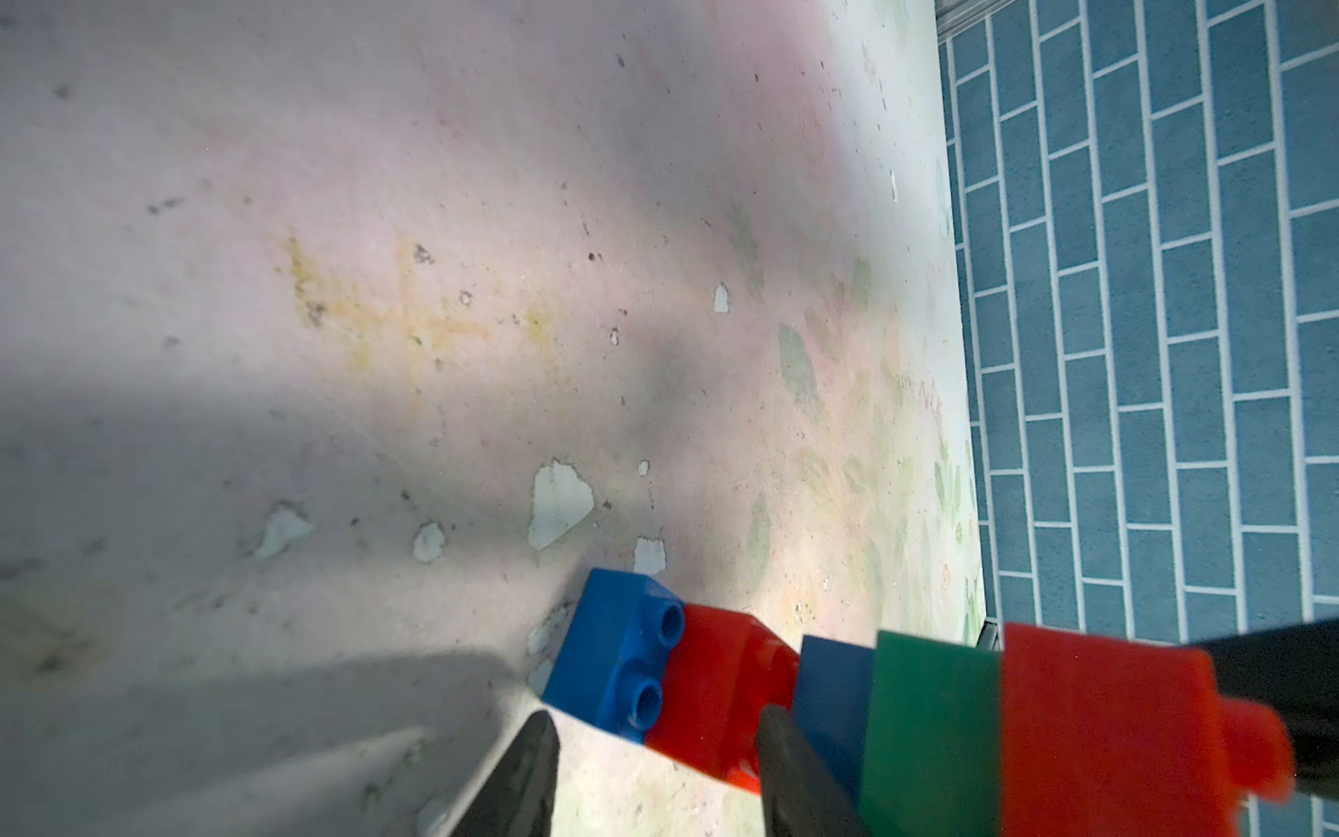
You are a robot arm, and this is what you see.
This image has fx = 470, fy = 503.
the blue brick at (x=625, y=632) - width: 0.023 m
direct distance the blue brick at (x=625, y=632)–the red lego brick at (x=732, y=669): 0.024 m
